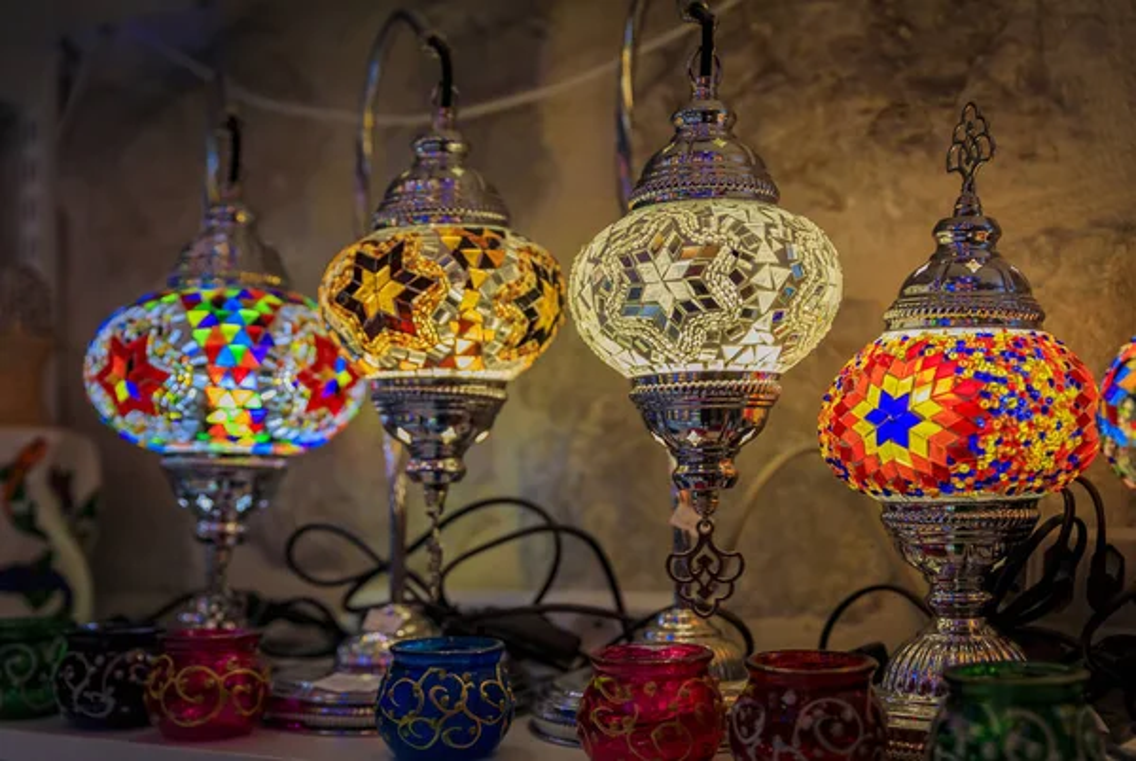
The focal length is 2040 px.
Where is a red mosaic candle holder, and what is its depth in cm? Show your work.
Pixel: (207, 684)
Endpoints: (150, 716), (258, 655)
Apparent size = √((258 − 150)² + (716 − 655)²) = 124 px
Actual size ≈ 5.6 cm
Distance from the camera = focal length × actual size / apparent size = 2040 × 5.6 / 124 = 92.1 cm
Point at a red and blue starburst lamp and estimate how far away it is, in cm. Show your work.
Pixel: (220, 387)
Endpoints: (220, 625), (231, 122)
Apparent size = √((231 − 220)² + (625 − 122)²) = 503 px
Actual size ≈ 24.6 cm
Distance from the camera = focal length × actual size / apparent size = 2040 × 24.6 / 503 = 99.8 cm
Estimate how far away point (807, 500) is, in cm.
103.5
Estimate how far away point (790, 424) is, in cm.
103.8
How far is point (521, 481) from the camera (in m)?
1.126
